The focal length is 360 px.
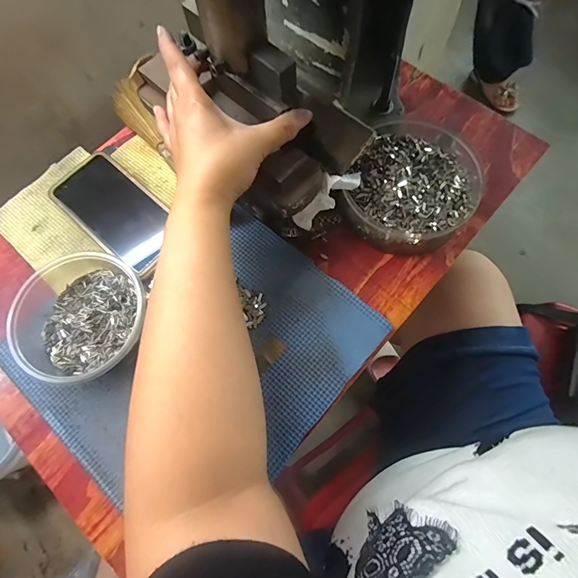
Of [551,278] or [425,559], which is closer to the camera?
[425,559]

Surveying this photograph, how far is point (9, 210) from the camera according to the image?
1.298 feet

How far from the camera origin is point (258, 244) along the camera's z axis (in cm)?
37.0

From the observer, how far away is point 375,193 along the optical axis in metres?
0.36

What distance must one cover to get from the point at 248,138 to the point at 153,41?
0.36 metres

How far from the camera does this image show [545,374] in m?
0.61

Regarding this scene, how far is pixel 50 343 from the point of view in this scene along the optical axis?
0.32 meters

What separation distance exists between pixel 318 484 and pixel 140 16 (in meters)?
0.98

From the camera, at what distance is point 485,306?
0.49 m

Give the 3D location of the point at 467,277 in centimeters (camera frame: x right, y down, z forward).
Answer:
(24.6, -1.5, 49.2)

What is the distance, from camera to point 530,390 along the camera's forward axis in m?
0.45

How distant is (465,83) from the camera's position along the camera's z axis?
4.836 ft

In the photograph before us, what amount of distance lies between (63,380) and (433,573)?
0.923ft

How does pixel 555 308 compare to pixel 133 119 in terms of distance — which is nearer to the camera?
pixel 133 119

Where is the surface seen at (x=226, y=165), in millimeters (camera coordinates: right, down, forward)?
(-47, -94, 270)

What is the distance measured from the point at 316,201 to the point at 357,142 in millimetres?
65

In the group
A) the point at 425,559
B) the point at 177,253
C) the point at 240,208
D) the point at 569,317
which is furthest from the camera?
the point at 569,317

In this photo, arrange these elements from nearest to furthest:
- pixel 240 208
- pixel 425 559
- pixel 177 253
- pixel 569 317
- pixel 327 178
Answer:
pixel 425 559
pixel 177 253
pixel 327 178
pixel 240 208
pixel 569 317

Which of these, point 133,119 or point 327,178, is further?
point 133,119

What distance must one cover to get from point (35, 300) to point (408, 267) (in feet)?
1.24

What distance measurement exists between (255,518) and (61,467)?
0.742ft

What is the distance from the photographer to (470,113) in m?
0.43

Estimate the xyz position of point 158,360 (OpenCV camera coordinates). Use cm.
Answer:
(-8.2, 4.4, 22.3)
